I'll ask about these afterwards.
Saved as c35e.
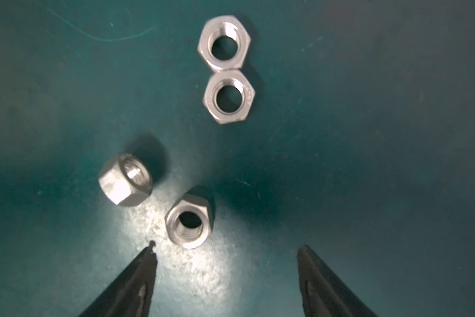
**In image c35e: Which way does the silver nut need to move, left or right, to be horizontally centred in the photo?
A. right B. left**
A.

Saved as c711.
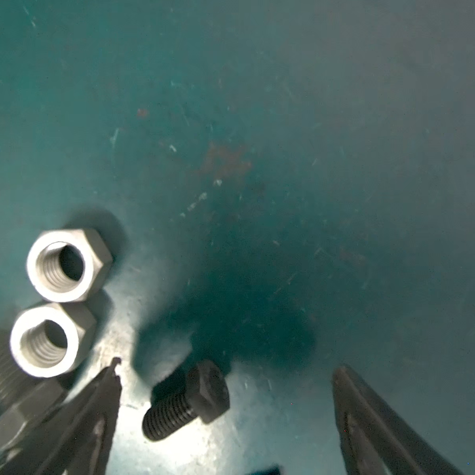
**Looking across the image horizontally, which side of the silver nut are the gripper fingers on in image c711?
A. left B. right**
B.

